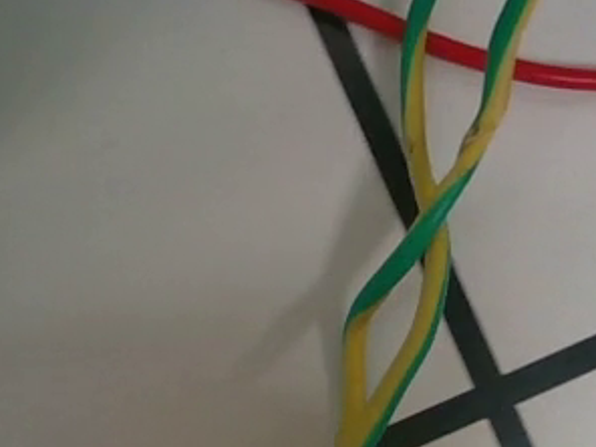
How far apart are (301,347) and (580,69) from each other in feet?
0.159

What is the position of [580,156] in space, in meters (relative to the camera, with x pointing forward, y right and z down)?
(0.099, 0.035, -0.008)

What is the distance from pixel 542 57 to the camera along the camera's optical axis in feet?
0.326

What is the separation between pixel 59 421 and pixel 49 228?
0.024m

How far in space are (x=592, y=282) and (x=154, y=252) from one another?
5.4 cm

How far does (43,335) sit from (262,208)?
0.103 feet

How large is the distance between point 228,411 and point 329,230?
2.5 centimetres

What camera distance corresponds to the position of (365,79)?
99 millimetres

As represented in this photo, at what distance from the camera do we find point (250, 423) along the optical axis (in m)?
0.097

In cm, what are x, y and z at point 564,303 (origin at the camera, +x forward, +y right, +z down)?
(9.8, 3.3, 1.0)

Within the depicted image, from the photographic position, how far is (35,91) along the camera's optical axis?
100mm

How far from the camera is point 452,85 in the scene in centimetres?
9.9

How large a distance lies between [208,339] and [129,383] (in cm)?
1.1

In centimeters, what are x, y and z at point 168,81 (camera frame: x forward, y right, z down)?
(9.9, -1.6, -1.8)

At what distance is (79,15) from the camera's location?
0.328 feet

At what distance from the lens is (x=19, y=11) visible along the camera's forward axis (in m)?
0.100

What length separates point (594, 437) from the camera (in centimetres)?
9.7

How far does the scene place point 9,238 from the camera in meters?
0.099
